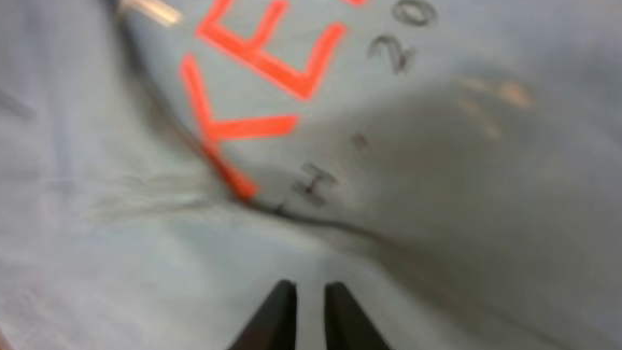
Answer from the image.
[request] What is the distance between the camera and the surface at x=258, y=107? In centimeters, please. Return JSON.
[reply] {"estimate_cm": 14}
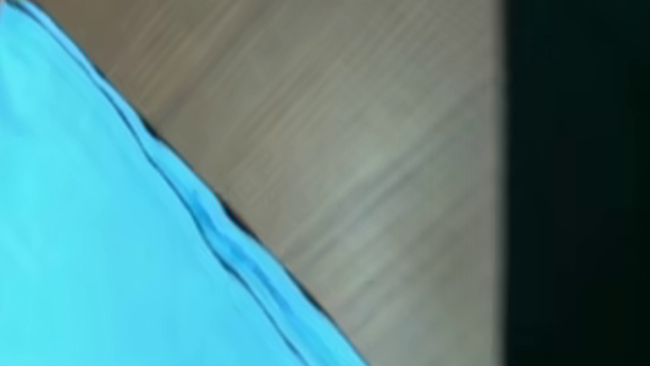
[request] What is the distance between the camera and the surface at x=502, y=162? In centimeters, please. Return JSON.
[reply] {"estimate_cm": 29}
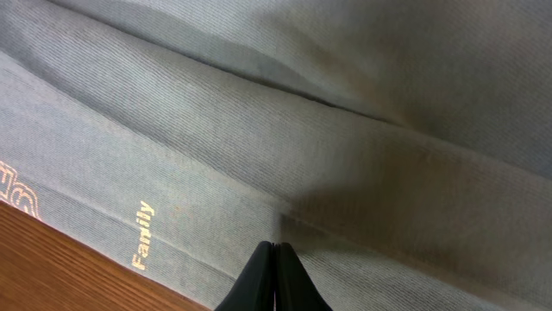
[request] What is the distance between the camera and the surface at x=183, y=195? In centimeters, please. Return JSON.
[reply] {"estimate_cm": 11}
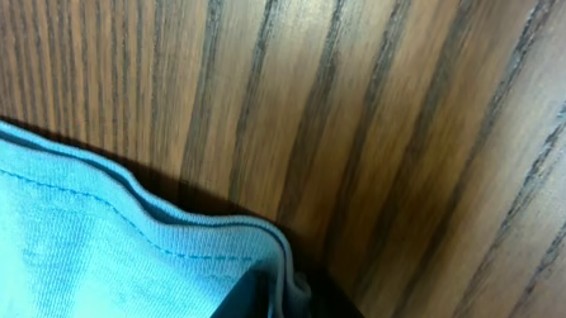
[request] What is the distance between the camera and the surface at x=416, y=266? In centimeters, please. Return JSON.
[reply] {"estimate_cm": 8}
